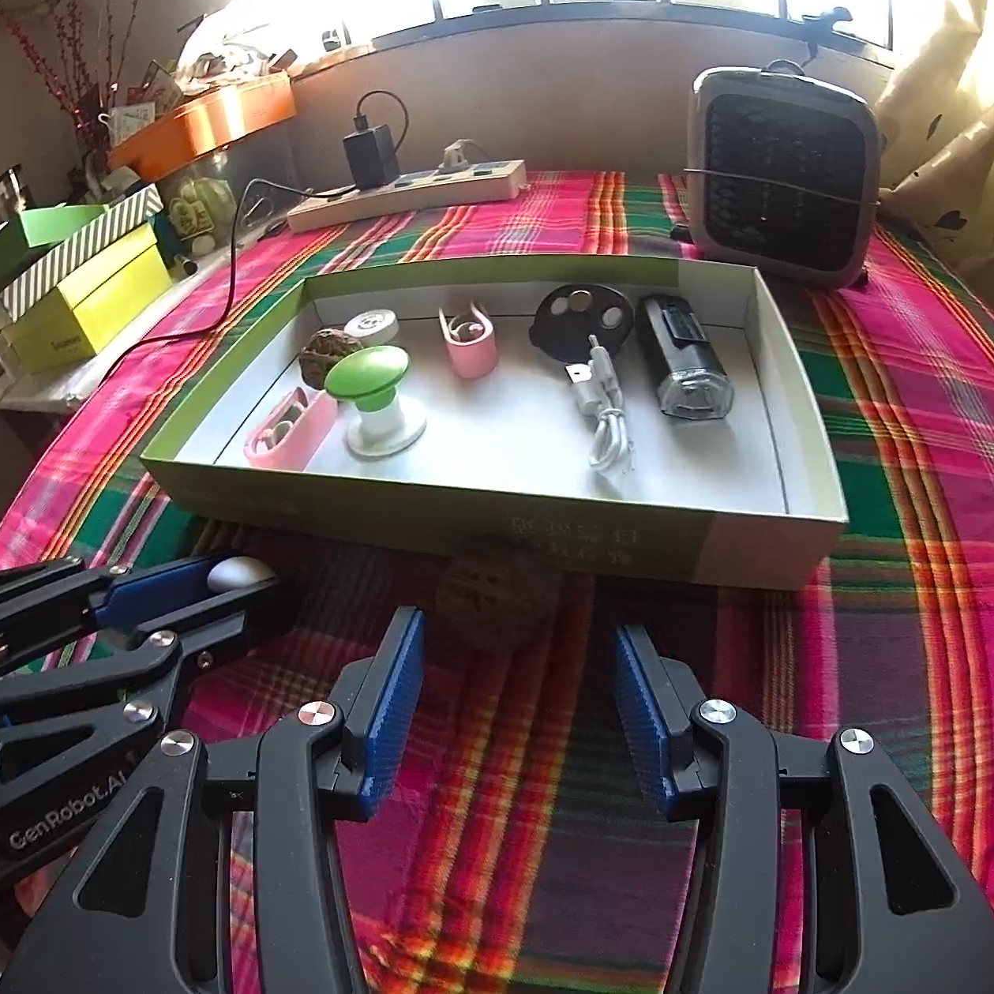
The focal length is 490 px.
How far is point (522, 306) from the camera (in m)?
0.228
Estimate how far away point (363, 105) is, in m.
0.473
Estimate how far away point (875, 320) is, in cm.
21.5
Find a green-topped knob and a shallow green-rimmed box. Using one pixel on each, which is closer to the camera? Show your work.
Green-topped knob: pixel (389, 421), depth: about 18.0 cm
Shallow green-rimmed box: pixel (692, 485), depth: about 15.6 cm
Depths: 15.6 < 18.0
Closer to the camera: shallow green-rimmed box
